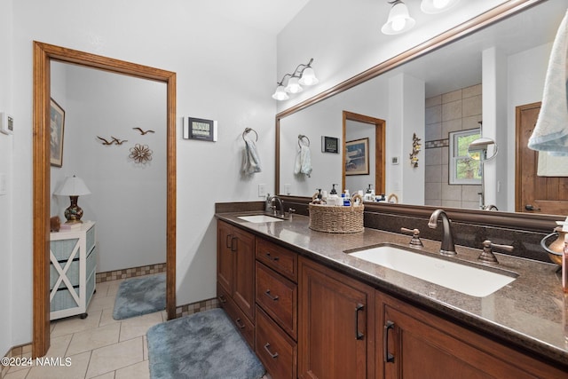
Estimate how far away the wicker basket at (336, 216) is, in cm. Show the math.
Edge pixels: (309, 214), (363, 214)
Actual span ~ 31.5 cm
Apparent span = 363 - 309 = 54 px
Focal length ~ 260 px
Depth = focal length * actual span / apparent span = 260 * 31.5 / 54 = 151.7 cm
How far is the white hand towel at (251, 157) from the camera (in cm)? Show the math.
Edge pixels: (251, 140), (251, 175)
Actual span ~ 32.6 cm
Apparent span = 175 - 140 = 35 px
Depth = focal length * actual span / apparent span = 260 * 32.6 / 35 = 242.2 cm
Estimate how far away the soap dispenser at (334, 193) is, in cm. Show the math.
Edge pixels: (333, 183), (335, 205)
Actual span ~ 13.6 cm
Apparent span = sqrt((335 - 333)**2 + (205 - 183)**2) = 22 px
Depth = focal length * actual span / apparent span = 260 * 13.6 / 22 = 160.7 cm
